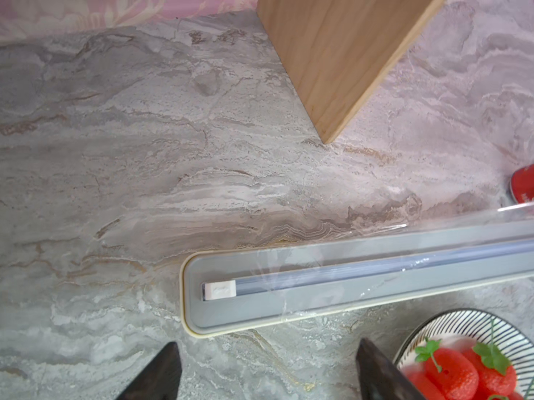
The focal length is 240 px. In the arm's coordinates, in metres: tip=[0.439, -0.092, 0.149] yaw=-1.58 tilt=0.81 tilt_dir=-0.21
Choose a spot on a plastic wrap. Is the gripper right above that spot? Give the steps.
Plastic wrap: at (244, 288)
Going straight down, the gripper lands at: (248, 330)
Offset right in the picture ~ -0.003 m
Offset up in the picture ~ 0.025 m
Picture right, in the arm's axes = (cos(yaw), sin(yaw)) = (cos(-1.58), sin(-1.58)) = (-0.009, -1.000)
Picture up, in the arm's axes = (-sin(yaw), cos(yaw)) = (1.000, -0.009)
Move = offset right * picture right + offset up * picture up = -0.003 * (-0.009, -1.000) + 0.025 * (1.000, -0.009) = (0.025, 0.003) m
Target = tip + move = (0.439, -0.092) + (0.025, 0.003) = (0.464, -0.089) m
Distance to move = sqrt(0.025**2 + 0.003**2) = 0.025 m
Lined up (within 0.02 m)? 0.025 >= 0.02, so no
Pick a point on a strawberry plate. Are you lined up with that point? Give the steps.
Strawberry plate: at (462, 328)
Going straight down, the gripper lands at: (248, 330)
Offset right in the picture ~ 0.217 m
Offset up in the picture ~ -0.008 m
Picture right, in the arm's axes = (cos(yaw), sin(yaw)) = (cos(-1.58), sin(-1.58)) = (-0.009, -1.000)
Picture up, in the arm's axes = (-sin(yaw), cos(yaw)) = (1.000, -0.009)
Move = offset right * picture right + offset up * picture up = 0.217 * (-0.009, -1.000) + (-0.008) * (1.000, -0.009) = (-0.010, -0.217) m
Target = tip + move = (0.439, -0.092) + (-0.010, -0.217) = (0.429, -0.309) m
Distance to move = sqrt((-0.010)**2 + (-0.217)**2) = 0.217 m
Lined up (within 0.02 m)? 0.217 >= 0.02, so no
